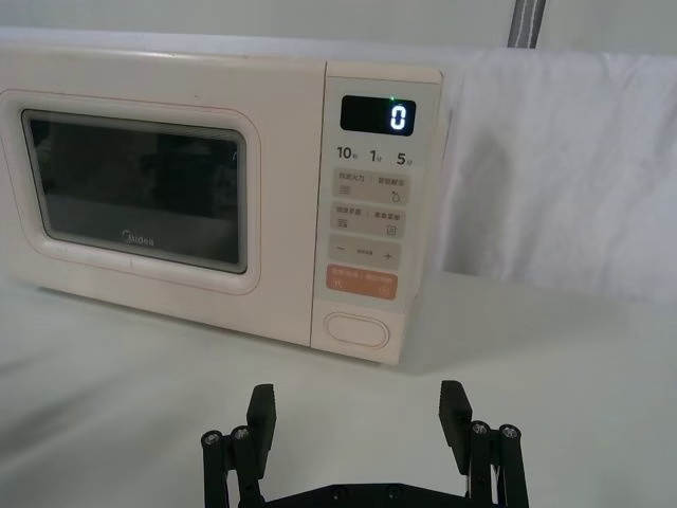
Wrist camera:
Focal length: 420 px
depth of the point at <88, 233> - 40.1 cm
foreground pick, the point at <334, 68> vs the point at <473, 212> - the point at <334, 68>
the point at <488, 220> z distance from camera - 63.0 cm
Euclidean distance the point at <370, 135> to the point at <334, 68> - 5.2 cm
